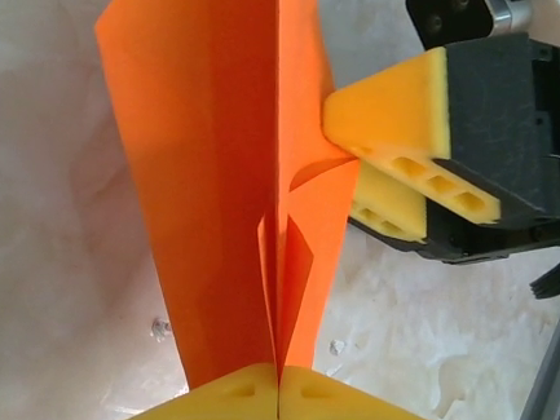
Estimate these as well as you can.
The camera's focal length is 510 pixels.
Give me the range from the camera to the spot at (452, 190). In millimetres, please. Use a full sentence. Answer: The camera is separated from the spot at (452, 190) by 144 mm.
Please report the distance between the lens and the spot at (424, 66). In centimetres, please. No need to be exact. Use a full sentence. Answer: Looking through the camera, the spot at (424, 66) is about 13 cm away.
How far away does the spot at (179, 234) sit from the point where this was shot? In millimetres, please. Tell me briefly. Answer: The depth of the spot at (179, 234) is 115 mm.
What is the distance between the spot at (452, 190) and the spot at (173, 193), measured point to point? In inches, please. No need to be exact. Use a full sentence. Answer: A straight line from the spot at (452, 190) to the spot at (173, 193) would be 3 in long.
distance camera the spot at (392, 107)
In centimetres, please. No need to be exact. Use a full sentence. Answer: From where the picture was taken, the spot at (392, 107) is about 13 cm away.
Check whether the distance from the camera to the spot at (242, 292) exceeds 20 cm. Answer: no
